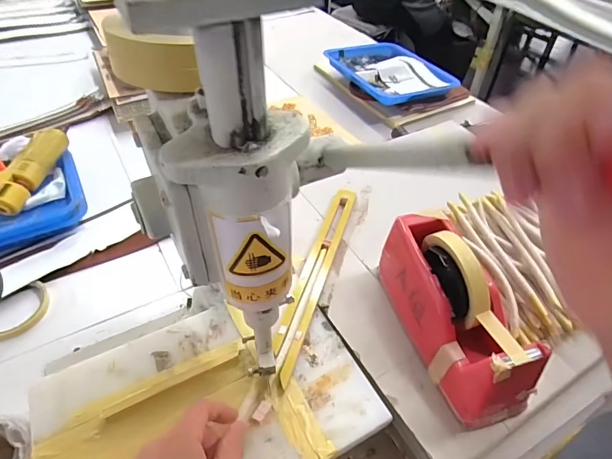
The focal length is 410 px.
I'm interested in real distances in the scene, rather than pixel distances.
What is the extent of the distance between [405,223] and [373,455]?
0.241m

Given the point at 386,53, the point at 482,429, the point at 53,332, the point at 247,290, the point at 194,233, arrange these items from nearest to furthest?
the point at 194,233, the point at 247,290, the point at 482,429, the point at 53,332, the point at 386,53

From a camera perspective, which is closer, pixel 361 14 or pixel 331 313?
pixel 331 313

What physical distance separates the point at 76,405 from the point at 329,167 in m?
0.325

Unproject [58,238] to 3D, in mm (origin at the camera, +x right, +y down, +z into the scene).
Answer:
(-361, 13, 601)

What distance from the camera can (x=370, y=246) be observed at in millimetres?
535

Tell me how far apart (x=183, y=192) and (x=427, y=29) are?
221.8 cm

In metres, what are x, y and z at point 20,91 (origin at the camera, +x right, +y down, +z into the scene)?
(-0.720, -0.348, 1.042)

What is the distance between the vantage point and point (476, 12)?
1832 millimetres

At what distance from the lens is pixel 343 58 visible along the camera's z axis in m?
0.973

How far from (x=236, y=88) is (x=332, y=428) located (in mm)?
317

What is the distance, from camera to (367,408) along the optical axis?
0.392m

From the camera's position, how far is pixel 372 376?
413mm

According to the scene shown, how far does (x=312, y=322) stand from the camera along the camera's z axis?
1.499 ft

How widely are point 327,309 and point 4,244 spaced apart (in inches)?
18.14

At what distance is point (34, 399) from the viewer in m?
0.394

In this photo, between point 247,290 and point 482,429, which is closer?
point 247,290

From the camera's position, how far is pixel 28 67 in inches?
42.48

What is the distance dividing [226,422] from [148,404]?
82mm

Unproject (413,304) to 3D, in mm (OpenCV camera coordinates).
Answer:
(112, 78, 421)

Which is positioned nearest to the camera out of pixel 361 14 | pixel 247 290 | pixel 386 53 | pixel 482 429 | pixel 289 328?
pixel 247 290

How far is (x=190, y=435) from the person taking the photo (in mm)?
305
